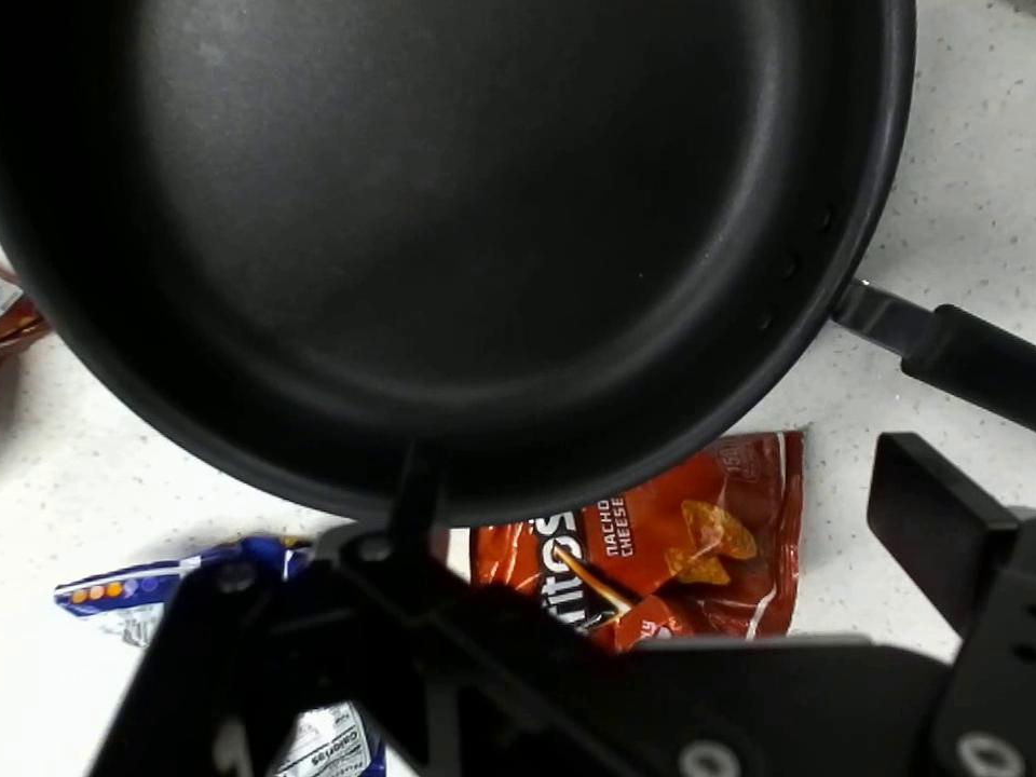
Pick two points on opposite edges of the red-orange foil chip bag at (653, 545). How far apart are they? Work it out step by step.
True size ~ 14.0 cm
Opposite edges: (471, 565), (800, 530)
Size in the image = sqrt((800 - 471)**2 + (565 - 530)**2) = 331 px
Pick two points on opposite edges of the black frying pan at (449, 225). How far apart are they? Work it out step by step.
True size ~ 26.5 cm
Opposite edges: (13, 261), (856, 261)
Size in the image = 856 - 13 = 843 px
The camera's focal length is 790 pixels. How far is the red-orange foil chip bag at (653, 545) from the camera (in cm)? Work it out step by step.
Depth = focal length * true size / size in the image = 790 * 14.0 / 331 = 33.4 cm
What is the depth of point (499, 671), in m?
0.083
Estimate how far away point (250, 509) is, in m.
0.349
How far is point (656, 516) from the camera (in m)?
0.322
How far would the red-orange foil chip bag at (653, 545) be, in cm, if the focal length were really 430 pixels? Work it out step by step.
Depth = focal length * true size / size in the image = 430 * 14.0 / 331 = 18.2 cm
